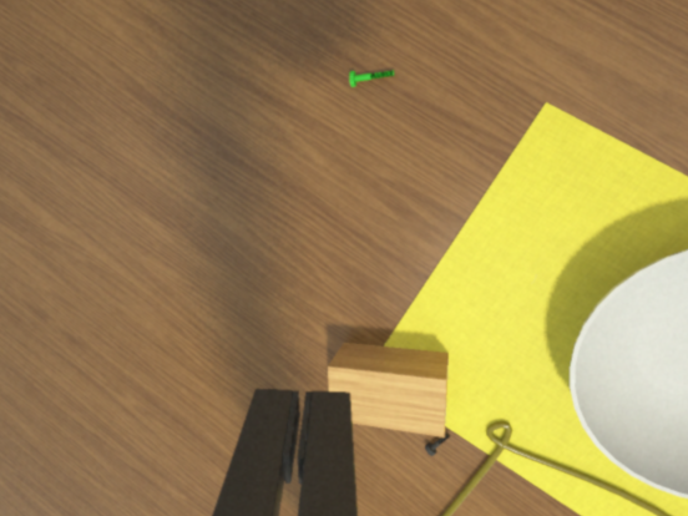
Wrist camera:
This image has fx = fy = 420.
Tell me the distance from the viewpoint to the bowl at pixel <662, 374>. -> 338 mm, roughly.
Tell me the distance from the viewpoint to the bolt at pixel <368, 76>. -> 349 mm, roughly.
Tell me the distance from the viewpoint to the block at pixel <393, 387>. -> 348 mm, roughly.
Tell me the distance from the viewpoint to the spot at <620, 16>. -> 305 mm, roughly.
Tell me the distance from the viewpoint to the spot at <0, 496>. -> 632 mm, roughly.
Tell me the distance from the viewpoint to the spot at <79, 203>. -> 468 mm, roughly.
